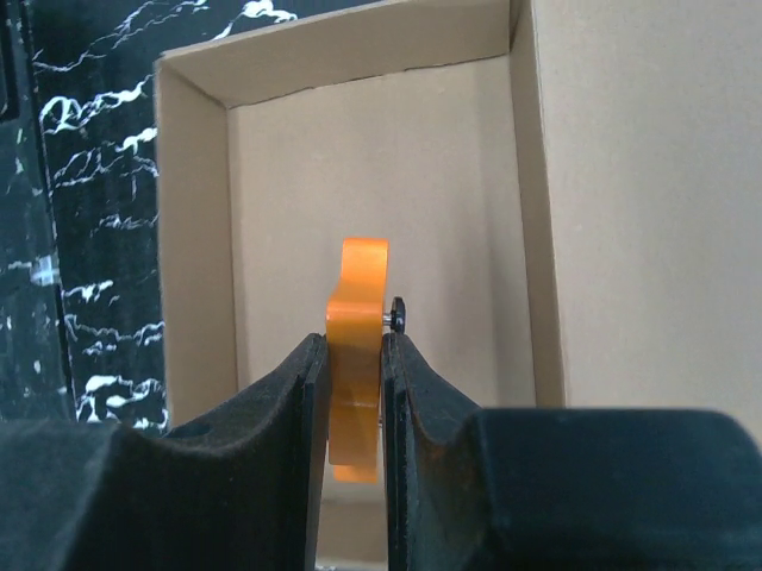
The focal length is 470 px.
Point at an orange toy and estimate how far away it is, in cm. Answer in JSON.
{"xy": [355, 303], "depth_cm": 13.0}
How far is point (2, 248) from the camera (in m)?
0.349
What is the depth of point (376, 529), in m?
0.240
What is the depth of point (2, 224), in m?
0.351
